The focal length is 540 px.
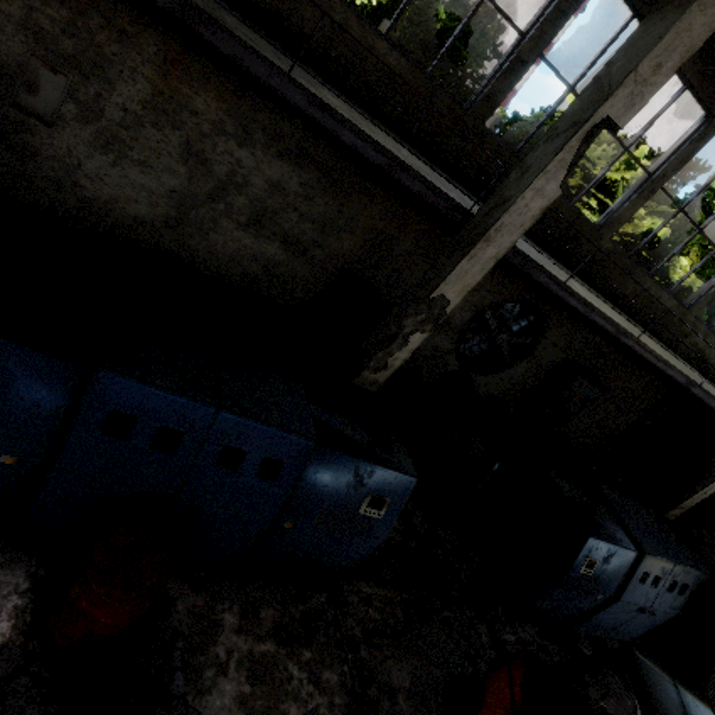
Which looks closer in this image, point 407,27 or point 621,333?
point 621,333

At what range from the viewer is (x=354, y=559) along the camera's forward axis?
20.5 feet

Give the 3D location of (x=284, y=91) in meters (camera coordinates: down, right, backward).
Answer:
(-2.88, -0.81, -5.87)

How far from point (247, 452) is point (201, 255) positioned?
5563 mm

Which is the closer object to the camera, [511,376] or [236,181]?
[236,181]

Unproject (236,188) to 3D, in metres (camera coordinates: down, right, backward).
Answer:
(-2.78, -2.00, -8.81)

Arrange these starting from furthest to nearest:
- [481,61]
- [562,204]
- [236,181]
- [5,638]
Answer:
[481,61] → [562,204] → [236,181] → [5,638]

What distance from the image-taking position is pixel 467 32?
77.0 ft

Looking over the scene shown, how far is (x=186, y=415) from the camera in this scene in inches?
176

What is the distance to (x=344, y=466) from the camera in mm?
5534

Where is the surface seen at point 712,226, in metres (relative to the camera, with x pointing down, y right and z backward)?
(-4.39, 11.90, -19.01)

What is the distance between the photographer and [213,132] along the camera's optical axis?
26.8ft

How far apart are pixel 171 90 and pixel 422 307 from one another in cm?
477

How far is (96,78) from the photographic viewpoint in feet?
24.1

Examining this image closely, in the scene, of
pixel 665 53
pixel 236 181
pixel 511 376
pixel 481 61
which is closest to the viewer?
pixel 665 53

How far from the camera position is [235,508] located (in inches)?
195

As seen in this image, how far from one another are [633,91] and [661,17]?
75 cm

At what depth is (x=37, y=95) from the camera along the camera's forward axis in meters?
7.26

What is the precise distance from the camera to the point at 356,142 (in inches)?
253

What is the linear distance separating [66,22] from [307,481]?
665cm

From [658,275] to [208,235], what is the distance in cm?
1467

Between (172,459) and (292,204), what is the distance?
589 centimetres
